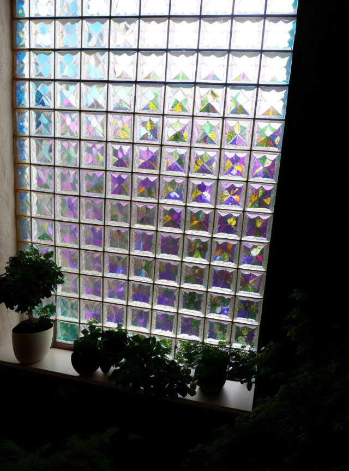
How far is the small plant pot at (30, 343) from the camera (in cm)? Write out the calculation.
Edge pixels: (11, 341), (52, 341)
True size ≈ 27.2 cm
Size in the image = 52 − 11 = 41 px
Focal length ≈ 360 px
Depth = focal length × true size / size in the image = 360 × 27.2 / 41 = 238.8 cm
